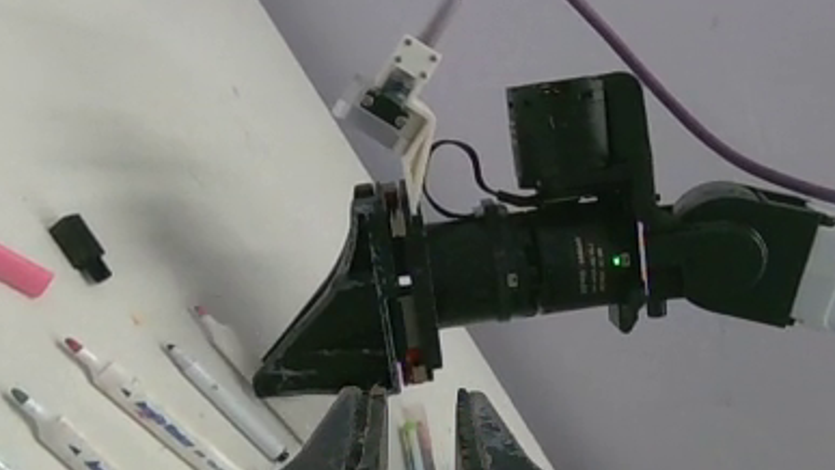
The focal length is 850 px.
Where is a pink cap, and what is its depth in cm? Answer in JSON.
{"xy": [7, 266], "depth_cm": 35.4}
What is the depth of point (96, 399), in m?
0.364
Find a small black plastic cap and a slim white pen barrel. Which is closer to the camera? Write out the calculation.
Small black plastic cap: pixel (70, 231), depth ~ 39.3 cm
Slim white pen barrel: pixel (242, 415), depth ~ 43.3 cm
Comparison: 39.3 < 43.3
Closer: small black plastic cap
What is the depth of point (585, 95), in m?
0.408
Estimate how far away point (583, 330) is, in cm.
80.3
